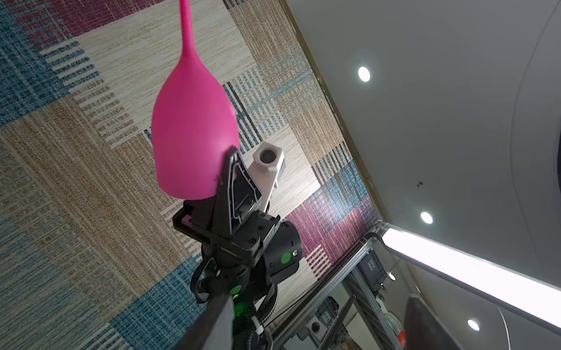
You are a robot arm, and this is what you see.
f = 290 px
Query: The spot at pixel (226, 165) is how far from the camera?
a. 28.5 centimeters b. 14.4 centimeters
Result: a
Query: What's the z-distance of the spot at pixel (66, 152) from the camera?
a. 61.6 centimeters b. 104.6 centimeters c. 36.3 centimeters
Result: a
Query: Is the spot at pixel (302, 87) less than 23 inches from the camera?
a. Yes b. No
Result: b
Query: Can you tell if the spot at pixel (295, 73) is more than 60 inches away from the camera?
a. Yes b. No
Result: b
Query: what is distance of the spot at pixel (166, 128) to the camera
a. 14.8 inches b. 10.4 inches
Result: b
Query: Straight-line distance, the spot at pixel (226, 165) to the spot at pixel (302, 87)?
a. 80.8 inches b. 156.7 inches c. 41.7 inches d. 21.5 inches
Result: d
